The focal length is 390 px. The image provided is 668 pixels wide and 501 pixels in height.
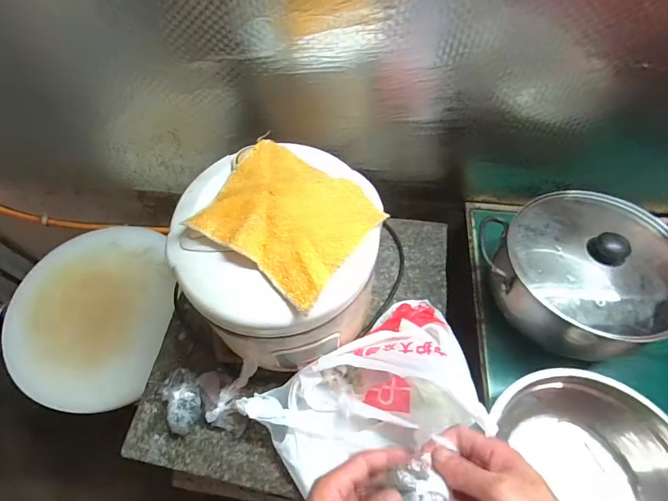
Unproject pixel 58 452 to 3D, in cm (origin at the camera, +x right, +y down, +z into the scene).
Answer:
(-88.1, 64.6, 117.2)

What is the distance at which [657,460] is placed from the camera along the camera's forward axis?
49.5 centimetres

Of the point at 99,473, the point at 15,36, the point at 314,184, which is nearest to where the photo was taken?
the point at 314,184

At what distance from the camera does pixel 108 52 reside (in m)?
1.067

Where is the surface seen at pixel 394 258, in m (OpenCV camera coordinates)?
(0.105, 0.014, 0.708)

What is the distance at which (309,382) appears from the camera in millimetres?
517

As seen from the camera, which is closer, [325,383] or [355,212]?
[355,212]

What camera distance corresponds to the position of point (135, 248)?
0.796 m

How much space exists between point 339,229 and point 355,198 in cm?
5.1

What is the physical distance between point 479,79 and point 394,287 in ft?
1.331

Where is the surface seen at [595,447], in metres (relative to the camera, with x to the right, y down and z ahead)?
(0.330, 0.251, 0.532)

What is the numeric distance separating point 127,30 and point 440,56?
88.5 centimetres

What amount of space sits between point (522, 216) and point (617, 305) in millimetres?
154

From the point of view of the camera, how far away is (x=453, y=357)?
0.549 metres

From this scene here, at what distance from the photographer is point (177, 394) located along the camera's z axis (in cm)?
54.5

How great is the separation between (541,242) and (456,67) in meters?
0.373

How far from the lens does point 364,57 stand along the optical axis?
0.537 m

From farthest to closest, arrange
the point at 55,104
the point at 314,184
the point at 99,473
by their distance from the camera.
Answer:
the point at 99,473, the point at 55,104, the point at 314,184

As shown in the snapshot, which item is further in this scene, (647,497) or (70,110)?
(70,110)

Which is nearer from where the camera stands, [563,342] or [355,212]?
[355,212]

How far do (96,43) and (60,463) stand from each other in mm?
1278

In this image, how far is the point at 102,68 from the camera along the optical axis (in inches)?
42.18

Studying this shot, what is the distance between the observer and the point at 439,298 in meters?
0.667
